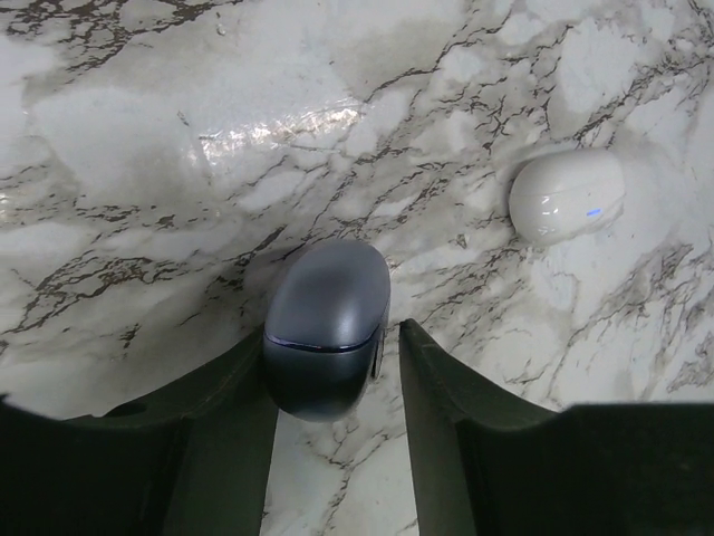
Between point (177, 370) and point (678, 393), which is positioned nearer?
point (177, 370)

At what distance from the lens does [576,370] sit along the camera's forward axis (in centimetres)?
24.6

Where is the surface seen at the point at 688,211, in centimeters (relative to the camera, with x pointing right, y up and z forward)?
(21.7, 4.1, 28.5)

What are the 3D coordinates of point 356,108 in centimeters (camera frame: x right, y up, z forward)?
(-0.1, 5.9, 15.7)

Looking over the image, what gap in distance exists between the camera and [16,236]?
11.4 cm

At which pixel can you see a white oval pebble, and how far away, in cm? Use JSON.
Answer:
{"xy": [567, 195], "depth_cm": 18.6}

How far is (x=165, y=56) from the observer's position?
0.411 ft

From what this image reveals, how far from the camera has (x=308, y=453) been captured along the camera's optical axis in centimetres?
16.7

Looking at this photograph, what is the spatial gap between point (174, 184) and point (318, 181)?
48 millimetres

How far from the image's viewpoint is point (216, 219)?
0.455 ft

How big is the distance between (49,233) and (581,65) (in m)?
0.235

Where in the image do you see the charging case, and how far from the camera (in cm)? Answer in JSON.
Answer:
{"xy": [327, 324], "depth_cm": 11.5}

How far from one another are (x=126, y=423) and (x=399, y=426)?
0.141m

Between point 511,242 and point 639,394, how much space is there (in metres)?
0.167

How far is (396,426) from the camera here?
0.186 m

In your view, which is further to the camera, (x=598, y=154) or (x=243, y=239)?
(x=598, y=154)

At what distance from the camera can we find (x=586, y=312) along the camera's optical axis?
24.3 cm

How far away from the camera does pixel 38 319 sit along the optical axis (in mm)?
119

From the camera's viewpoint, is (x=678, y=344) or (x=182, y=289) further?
(x=678, y=344)
